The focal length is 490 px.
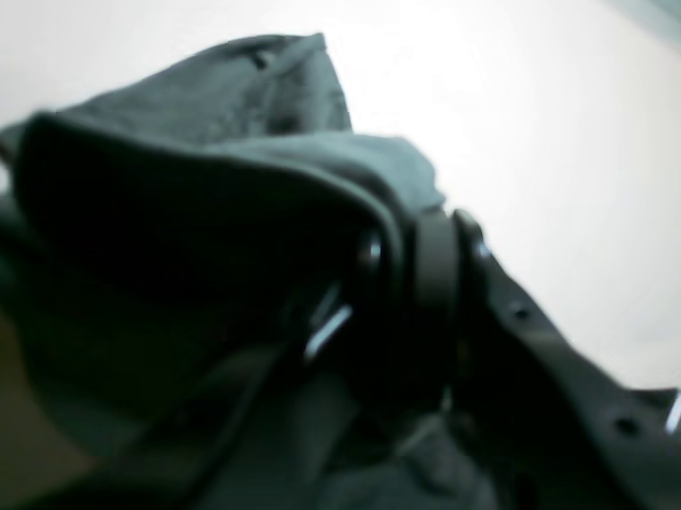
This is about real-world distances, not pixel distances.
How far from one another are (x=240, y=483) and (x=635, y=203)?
0.514 metres

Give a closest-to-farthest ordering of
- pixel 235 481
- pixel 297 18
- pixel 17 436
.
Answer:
pixel 235 481
pixel 17 436
pixel 297 18

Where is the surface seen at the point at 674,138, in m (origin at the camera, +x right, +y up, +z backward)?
(0.383, 0.135, -0.514)

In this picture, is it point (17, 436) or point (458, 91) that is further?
point (458, 91)

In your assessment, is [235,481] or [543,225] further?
[543,225]

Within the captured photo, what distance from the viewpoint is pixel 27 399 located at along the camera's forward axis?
25.8cm

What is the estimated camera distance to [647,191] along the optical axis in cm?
47.2

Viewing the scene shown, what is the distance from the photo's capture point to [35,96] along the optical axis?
0.301m

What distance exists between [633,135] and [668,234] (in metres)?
0.112

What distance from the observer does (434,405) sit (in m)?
0.102

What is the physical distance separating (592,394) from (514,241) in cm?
35.0

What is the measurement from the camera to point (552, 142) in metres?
0.438

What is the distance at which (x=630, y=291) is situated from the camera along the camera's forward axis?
0.424 metres

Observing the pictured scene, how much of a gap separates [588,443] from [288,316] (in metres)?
0.053

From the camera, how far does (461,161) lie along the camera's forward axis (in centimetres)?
39.3

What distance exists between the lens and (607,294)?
41.3 centimetres

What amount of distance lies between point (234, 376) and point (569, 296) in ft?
1.264

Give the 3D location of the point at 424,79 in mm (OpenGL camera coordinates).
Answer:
(71, 146, -402)

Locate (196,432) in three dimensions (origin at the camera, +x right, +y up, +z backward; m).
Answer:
(-0.018, -0.022, -0.064)

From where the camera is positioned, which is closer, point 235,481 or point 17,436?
point 235,481

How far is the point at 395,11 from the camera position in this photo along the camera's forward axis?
41.0 cm

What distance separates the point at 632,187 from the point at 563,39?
0.557ft

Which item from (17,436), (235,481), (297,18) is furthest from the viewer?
(297,18)
